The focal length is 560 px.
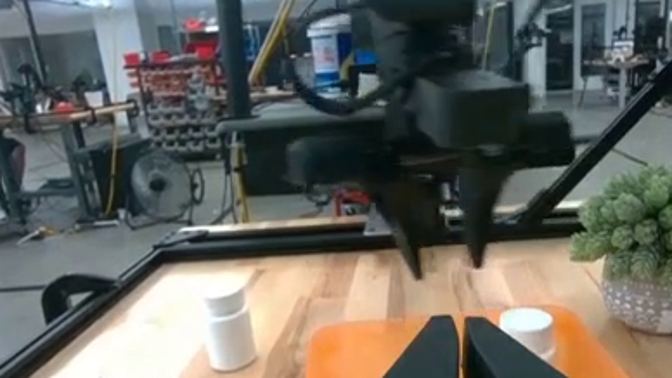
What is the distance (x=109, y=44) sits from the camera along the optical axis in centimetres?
423.5

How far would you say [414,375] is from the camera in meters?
0.076

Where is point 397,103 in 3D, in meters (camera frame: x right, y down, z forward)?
(0.036, -0.049, 0.326)

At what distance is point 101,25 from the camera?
4.199 meters

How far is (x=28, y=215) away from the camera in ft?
12.334

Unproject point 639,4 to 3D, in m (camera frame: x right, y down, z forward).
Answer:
(2.006, -1.225, 3.584)

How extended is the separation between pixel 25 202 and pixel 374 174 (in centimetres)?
392.0

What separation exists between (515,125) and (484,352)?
226mm

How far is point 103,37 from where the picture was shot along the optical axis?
4.224 m

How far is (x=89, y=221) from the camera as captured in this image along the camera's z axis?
3.615 metres

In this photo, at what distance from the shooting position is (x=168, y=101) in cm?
352.5

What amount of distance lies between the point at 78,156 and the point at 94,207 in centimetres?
31.3

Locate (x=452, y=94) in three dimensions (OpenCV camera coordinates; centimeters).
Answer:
(5.9, -4.7, 28.1)

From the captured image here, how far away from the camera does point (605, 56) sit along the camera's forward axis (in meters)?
3.668

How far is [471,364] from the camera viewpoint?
84 millimetres
